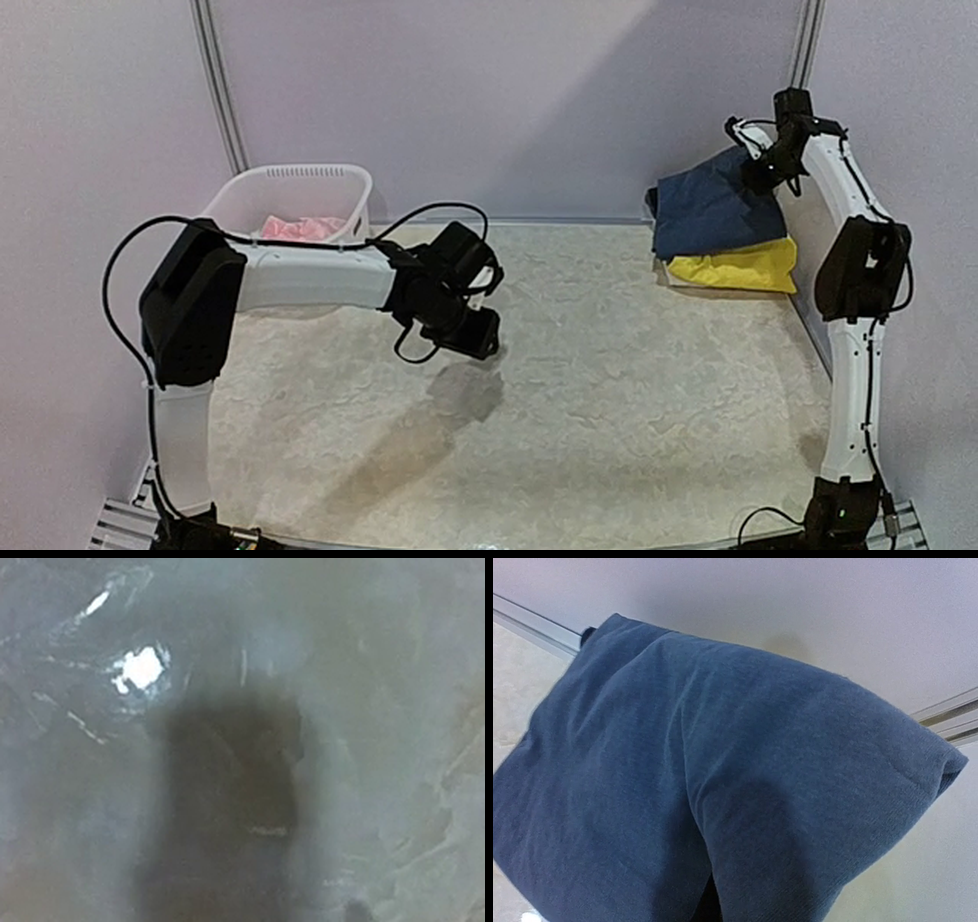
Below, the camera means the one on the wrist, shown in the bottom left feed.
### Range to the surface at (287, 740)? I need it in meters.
about 0.142 meters

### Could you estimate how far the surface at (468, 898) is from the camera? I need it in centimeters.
about 14.8 centimeters

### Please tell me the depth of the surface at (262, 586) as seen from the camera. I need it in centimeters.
about 14.1 centimeters

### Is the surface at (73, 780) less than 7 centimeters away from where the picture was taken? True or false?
false

